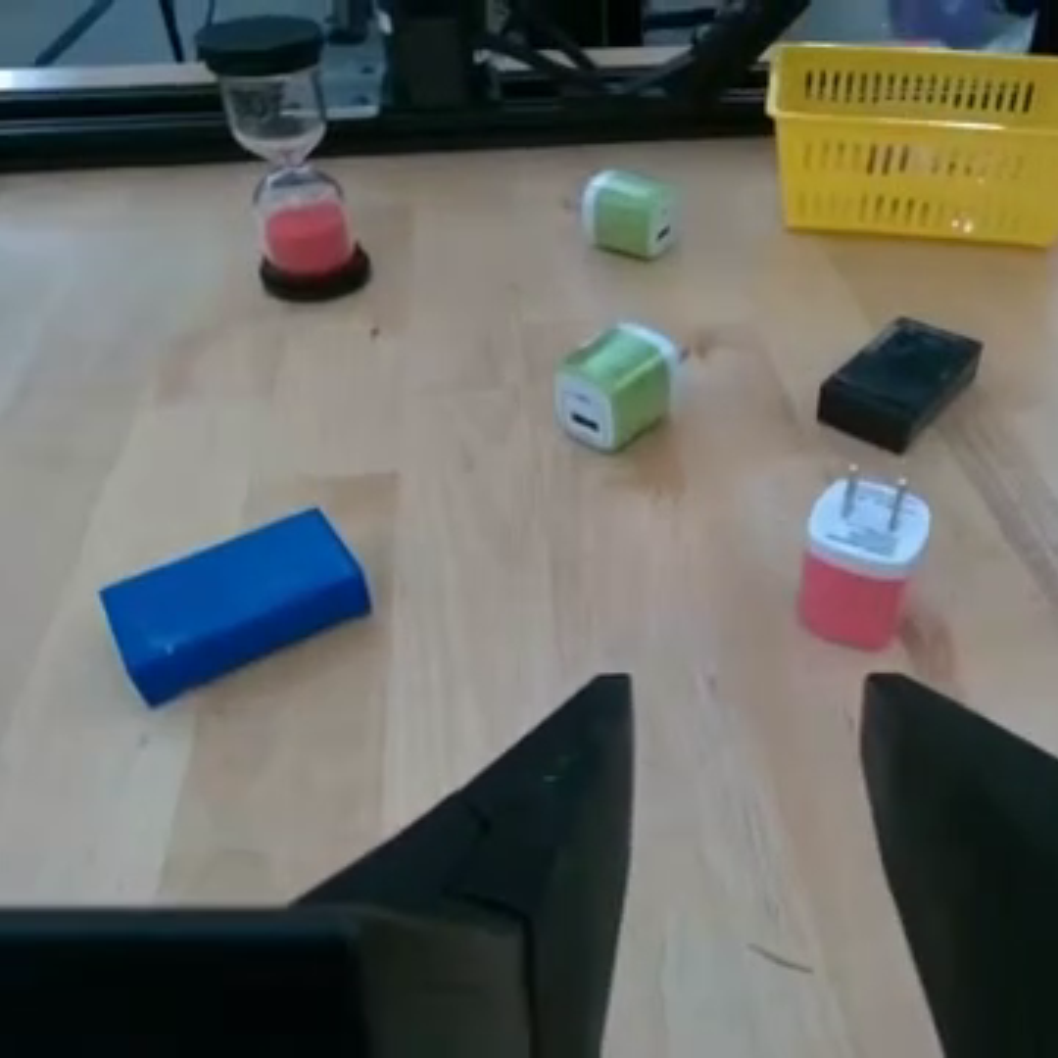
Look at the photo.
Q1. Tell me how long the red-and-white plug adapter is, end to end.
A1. Maybe 46 mm.

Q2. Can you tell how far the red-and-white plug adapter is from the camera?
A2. 242 mm, roughly.

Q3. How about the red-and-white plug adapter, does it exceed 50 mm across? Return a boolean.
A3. False

